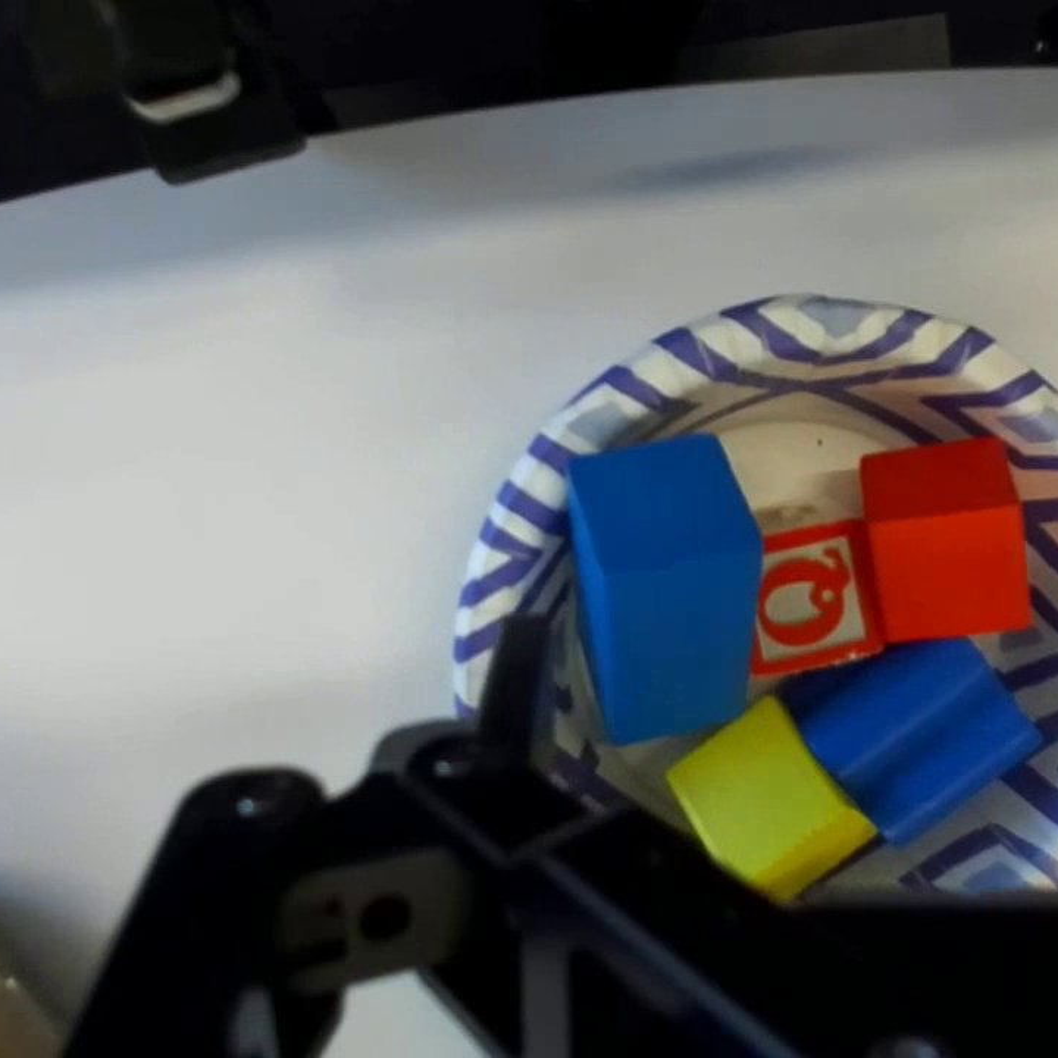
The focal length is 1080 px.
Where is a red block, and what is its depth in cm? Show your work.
Location: (945, 550)
Endpoints: (929, 447), (954, 636)
Apparent span = √((954 - 929)² + (636 - 447)²) = 191 px
Physical span ≈ 4.2 cm
Distance from the camera = focal length · physical span / apparent span = 1080 · 4.2 / 191 = 23.7 cm
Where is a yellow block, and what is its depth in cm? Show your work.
Location: (767, 795)
Endpoints: (713, 737), (821, 879)
Apparent span = √((821 - 713)² + (879 - 737)²) = 178 px
Physical span ≈ 3.9 cm
Distance from the camera = focal length · physical span / apparent span = 1080 · 3.9 / 178 = 23.7 cm
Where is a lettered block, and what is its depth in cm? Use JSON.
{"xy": [811, 595], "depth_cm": 24.0}
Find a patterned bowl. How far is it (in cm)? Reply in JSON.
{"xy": [841, 326], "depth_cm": 22.5}
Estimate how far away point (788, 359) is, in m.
0.228
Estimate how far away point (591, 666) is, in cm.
24.1
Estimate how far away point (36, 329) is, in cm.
23.3
